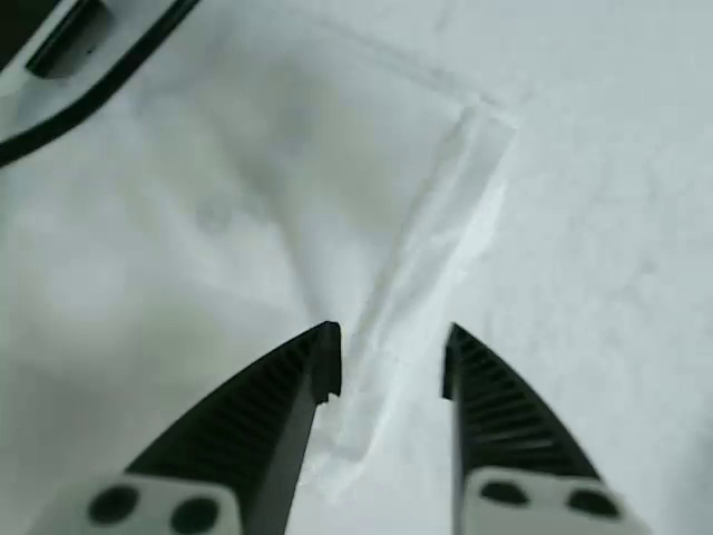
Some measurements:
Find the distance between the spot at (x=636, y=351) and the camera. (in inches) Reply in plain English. From the viewpoint of this photo, the spot at (x=636, y=351) is 7.8 in away.
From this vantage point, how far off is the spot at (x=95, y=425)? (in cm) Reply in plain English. The camera sees the spot at (x=95, y=425) at a depth of 19.3 cm.
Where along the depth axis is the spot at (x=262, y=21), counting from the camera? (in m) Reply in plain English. From the lens, the spot at (x=262, y=21) is about 0.187 m away.
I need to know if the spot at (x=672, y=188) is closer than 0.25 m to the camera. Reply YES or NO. YES
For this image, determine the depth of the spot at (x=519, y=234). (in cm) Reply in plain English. Seen from the camera, the spot at (x=519, y=234) lies at a depth of 19.5 cm.
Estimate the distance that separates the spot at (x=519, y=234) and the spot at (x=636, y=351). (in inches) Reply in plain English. The distance from the spot at (x=519, y=234) to the spot at (x=636, y=351) is 2.6 in.
